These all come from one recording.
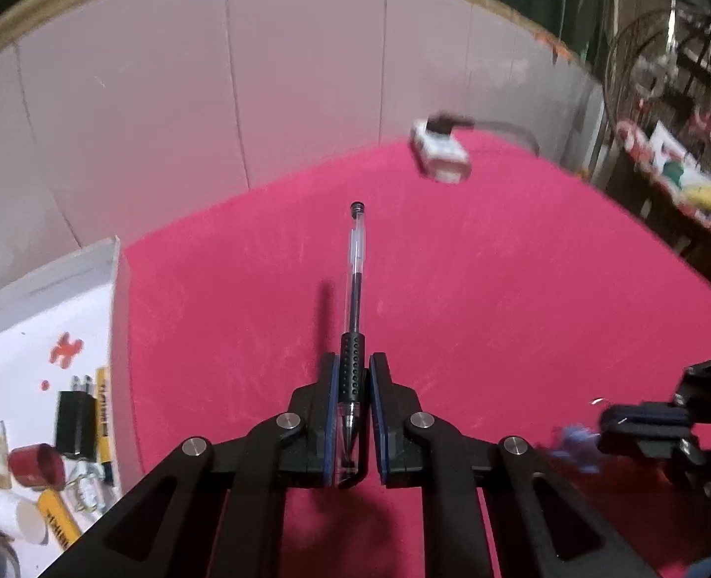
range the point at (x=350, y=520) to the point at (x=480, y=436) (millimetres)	86
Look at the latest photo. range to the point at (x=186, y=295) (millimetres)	206
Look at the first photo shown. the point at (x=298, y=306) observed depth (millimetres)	206
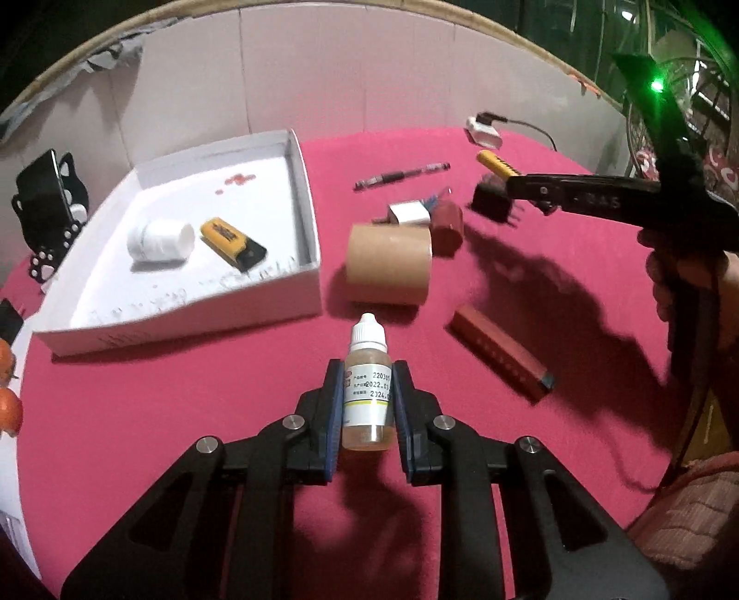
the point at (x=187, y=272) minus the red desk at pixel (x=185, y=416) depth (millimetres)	71
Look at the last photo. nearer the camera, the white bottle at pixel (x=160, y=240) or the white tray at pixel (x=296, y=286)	white tray
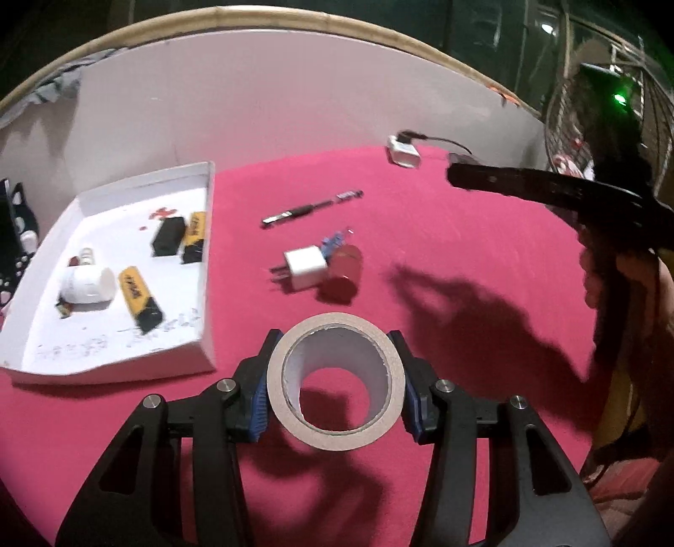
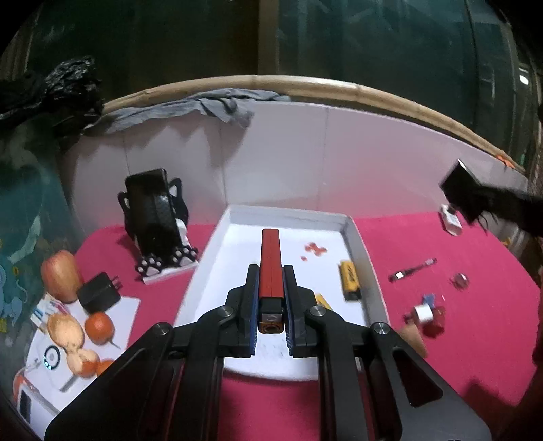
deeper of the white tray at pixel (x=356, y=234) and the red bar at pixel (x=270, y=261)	white tray
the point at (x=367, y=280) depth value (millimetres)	287
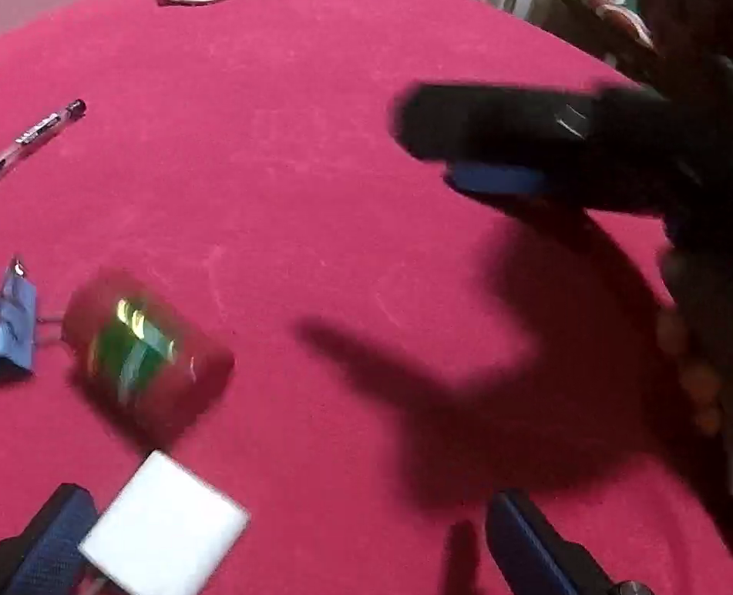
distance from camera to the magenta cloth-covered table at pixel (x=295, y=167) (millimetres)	194
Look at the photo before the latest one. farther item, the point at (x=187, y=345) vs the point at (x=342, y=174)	point at (x=342, y=174)
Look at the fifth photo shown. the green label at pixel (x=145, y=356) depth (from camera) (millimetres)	100
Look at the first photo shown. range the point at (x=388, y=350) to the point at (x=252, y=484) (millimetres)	139
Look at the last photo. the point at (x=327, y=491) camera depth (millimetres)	118
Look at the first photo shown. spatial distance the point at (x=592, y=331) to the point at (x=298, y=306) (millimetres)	241
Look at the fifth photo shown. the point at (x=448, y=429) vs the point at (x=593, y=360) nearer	point at (x=448, y=429)
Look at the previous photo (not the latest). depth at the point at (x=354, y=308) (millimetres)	269
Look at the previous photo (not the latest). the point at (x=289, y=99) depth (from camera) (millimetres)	346
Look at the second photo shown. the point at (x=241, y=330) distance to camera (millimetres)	172
